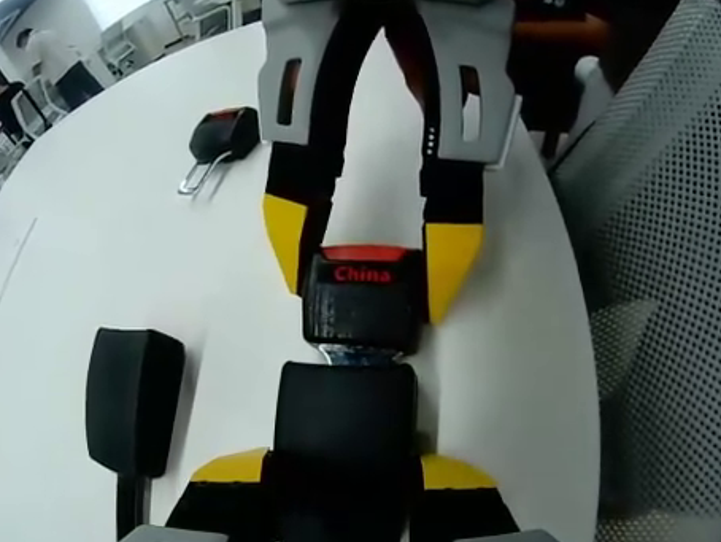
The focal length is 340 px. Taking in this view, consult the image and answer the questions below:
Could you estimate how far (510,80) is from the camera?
3.56 inches

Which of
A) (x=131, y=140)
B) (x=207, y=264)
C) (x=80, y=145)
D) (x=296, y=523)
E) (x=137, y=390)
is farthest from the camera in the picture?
(x=80, y=145)

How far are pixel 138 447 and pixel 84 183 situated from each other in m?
0.305

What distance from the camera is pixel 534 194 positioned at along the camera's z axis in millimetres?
176

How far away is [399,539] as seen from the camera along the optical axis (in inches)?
3.42

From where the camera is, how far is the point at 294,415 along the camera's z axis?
107 mm

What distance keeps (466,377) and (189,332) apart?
13.8 cm

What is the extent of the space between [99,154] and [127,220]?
0.176 m

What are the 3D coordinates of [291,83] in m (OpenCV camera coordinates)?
(-0.027, -0.077, 0.121)

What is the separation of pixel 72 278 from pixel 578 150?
0.373 metres

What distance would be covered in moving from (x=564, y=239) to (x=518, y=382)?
0.083 meters

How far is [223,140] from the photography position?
8.55 inches

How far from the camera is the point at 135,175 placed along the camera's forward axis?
244 mm

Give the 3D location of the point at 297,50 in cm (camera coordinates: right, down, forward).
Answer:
(-2.3, -8.8, 11.1)

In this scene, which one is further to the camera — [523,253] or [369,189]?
[369,189]

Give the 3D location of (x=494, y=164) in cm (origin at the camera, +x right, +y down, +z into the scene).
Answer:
(4.7, -3.7, 10.7)

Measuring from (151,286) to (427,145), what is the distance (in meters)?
0.173

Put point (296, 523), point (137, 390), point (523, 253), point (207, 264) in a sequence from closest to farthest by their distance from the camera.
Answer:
point (296, 523) < point (137, 390) < point (523, 253) < point (207, 264)

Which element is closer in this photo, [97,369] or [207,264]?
[97,369]

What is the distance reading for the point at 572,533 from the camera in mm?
88

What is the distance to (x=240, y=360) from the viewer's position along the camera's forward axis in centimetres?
14.8

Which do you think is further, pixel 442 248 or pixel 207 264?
pixel 207 264

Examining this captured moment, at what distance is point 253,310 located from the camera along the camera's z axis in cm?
16.1
